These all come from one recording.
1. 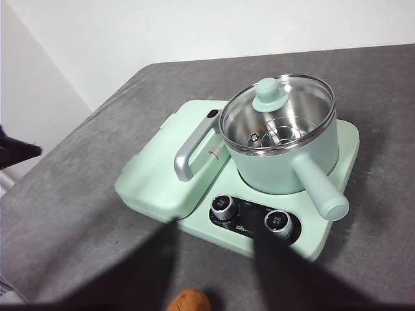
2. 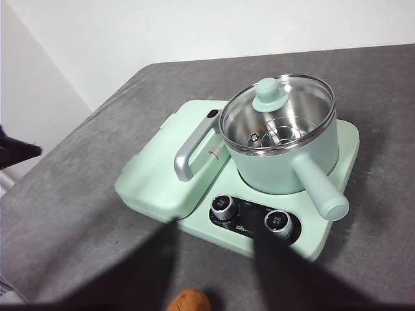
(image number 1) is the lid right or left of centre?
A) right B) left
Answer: A
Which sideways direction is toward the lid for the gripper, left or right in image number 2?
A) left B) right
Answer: B
